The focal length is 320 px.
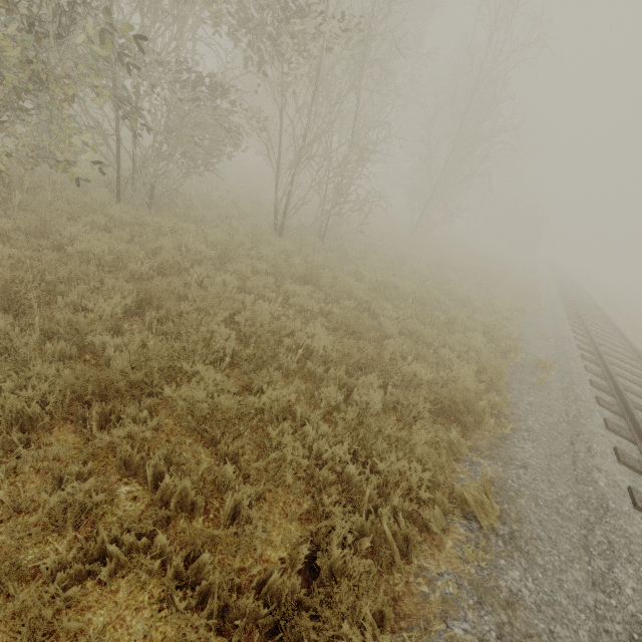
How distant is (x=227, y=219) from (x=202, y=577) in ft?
35.5

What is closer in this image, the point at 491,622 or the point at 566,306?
the point at 491,622

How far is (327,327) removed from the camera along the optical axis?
6.69 metres

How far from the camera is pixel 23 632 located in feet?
6.30

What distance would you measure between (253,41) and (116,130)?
4.15 metres

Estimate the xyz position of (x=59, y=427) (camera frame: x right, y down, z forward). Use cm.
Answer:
(-265, 108, 325)

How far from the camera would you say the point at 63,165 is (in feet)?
17.4

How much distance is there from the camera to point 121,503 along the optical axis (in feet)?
9.36

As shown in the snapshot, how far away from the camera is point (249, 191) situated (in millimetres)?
15148

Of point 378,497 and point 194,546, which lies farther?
point 378,497

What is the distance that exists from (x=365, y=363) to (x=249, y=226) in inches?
286

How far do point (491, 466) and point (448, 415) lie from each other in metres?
1.11

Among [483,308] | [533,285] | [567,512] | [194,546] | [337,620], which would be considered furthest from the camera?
[533,285]

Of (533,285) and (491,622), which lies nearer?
(491,622)

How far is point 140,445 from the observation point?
3363 mm

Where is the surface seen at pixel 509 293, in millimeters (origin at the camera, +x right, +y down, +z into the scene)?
(8377, -1229, 14297)

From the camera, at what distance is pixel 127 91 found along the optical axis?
794cm

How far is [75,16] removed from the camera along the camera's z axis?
662cm

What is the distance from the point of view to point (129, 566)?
8.02 ft

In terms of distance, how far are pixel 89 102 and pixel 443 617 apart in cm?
2082

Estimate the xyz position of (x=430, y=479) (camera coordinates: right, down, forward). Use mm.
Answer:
(1237, 1791, 3615)

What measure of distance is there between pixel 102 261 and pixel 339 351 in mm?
4405

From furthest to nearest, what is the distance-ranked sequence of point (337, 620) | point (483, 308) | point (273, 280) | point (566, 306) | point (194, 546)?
point (566, 306)
point (483, 308)
point (273, 280)
point (194, 546)
point (337, 620)
